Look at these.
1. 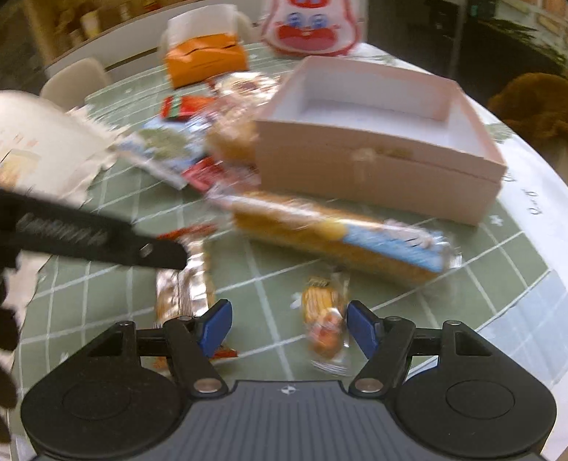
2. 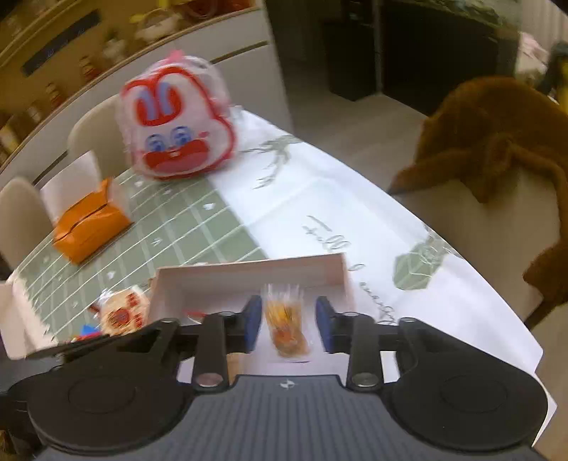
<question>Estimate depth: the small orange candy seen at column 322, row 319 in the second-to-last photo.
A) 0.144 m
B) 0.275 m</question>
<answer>A</answer>
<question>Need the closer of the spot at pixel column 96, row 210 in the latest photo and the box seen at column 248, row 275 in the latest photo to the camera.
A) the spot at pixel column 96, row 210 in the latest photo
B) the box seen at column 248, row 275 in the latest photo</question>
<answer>B</answer>
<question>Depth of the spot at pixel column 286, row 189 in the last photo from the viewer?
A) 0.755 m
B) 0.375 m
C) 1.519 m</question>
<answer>B</answer>
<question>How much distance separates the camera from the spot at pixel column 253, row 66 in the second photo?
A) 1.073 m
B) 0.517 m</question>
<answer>A</answer>
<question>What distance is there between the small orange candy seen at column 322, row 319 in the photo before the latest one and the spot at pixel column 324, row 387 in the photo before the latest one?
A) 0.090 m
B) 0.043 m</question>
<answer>A</answer>
